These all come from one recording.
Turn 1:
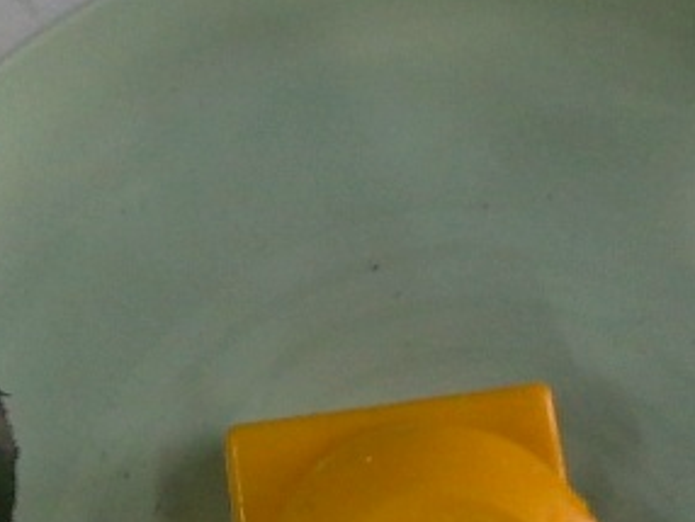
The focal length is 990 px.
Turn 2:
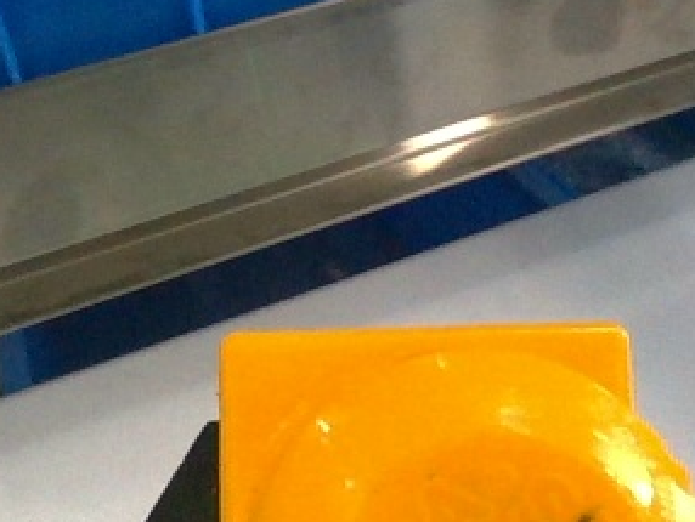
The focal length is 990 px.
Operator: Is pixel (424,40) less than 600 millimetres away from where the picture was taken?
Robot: Yes
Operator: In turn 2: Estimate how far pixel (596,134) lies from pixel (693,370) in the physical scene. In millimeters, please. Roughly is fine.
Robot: 115 millimetres
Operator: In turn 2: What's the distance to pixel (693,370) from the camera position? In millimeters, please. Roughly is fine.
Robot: 451 millimetres
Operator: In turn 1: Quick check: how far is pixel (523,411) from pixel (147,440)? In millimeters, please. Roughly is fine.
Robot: 59 millimetres
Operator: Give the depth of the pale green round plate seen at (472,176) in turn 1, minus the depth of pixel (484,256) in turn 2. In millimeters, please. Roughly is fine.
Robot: -372 millimetres
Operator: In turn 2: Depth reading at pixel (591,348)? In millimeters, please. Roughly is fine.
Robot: 79 millimetres
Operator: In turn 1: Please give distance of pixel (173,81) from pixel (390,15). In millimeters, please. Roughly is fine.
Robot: 30 millimetres
